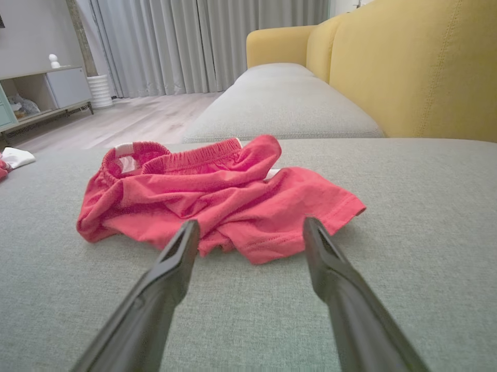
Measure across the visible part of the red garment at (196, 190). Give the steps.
True size ≈ 26.1 cm
Edges: (91, 177), (362, 212)
Apparent size = √((362 - 91)² + (212 - 177)²) = 273 px
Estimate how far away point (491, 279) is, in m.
0.185
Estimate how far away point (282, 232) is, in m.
0.209
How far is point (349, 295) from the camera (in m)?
0.072
